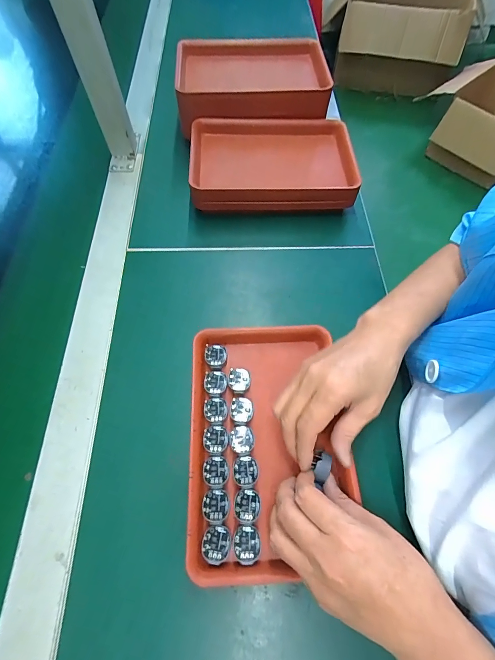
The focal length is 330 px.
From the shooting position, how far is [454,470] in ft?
0.82

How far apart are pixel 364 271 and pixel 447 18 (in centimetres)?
175.6

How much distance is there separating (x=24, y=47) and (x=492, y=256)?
1332 mm

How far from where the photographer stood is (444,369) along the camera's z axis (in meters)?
0.27

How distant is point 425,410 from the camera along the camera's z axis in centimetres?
28.4

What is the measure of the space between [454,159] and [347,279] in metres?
1.46

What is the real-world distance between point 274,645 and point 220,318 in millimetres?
315

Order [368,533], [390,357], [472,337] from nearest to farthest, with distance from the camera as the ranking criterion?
[368,533] → [472,337] → [390,357]

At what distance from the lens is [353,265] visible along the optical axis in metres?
0.45

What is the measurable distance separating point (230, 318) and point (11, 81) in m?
1.20

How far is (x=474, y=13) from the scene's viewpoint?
4.990 feet

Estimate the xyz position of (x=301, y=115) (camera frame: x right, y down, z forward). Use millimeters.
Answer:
(85, -334, 507)

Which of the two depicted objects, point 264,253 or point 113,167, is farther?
point 113,167

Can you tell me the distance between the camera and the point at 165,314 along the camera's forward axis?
1.346 feet

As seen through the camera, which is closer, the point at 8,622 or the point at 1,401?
the point at 8,622

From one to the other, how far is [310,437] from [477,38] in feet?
9.07

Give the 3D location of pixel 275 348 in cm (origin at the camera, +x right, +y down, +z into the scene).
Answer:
(3.3, 2.2, 38.4)

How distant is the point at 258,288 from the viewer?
43.0cm

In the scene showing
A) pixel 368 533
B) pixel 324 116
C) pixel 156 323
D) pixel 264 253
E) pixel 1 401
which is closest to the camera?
pixel 368 533

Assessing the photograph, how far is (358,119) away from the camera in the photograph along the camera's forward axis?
5.448 feet

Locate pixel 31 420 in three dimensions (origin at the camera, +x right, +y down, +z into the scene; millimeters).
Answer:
(-409, 171, 617)

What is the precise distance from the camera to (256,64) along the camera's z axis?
574 mm

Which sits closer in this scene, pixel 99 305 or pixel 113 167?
pixel 99 305
